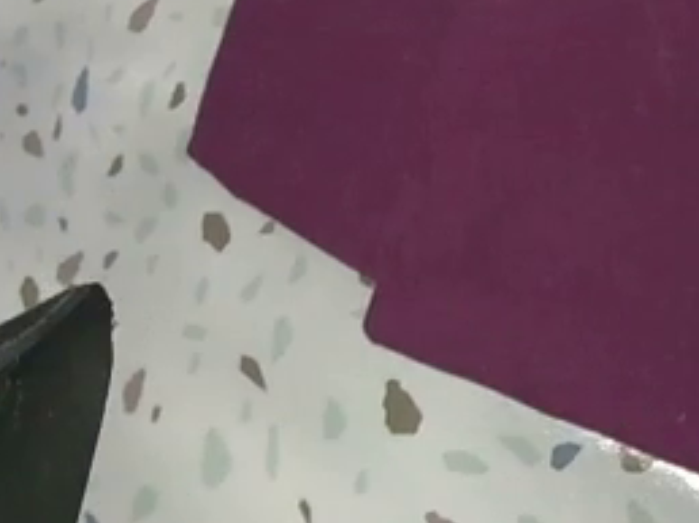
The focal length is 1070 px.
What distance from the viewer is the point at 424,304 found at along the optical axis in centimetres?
33.9

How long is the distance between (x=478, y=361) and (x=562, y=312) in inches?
1.29

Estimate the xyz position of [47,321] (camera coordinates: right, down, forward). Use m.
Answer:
(-0.036, 0.007, 0.131)

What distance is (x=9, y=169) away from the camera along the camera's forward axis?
21.19 inches

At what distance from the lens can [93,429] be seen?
0.481 feet

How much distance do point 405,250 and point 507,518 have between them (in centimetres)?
8.9

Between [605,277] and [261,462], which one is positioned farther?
[261,462]

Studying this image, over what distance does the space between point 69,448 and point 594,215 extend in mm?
196

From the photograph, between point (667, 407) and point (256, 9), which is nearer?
point (667, 407)

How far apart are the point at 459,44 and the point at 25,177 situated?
0.27 m

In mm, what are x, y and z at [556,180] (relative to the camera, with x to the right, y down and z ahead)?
(61, -24, 308)

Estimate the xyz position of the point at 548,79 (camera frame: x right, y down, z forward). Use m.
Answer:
(0.059, -0.054, 0.312)

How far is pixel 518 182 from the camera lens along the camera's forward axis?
1.041 ft

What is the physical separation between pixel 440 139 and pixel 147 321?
0.17 m

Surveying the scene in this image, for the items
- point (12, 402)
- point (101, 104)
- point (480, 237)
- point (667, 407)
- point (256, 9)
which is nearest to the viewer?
point (12, 402)

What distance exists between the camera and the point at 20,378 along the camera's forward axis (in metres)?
0.12

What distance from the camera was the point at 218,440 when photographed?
41.4cm

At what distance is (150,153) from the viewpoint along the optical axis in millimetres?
457

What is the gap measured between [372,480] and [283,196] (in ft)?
0.34

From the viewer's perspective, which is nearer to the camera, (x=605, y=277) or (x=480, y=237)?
(x=605, y=277)

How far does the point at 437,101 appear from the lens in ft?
1.12

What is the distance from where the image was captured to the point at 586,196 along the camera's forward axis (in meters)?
0.30

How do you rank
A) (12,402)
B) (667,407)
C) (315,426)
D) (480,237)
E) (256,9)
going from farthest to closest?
(256,9)
(315,426)
(480,237)
(667,407)
(12,402)
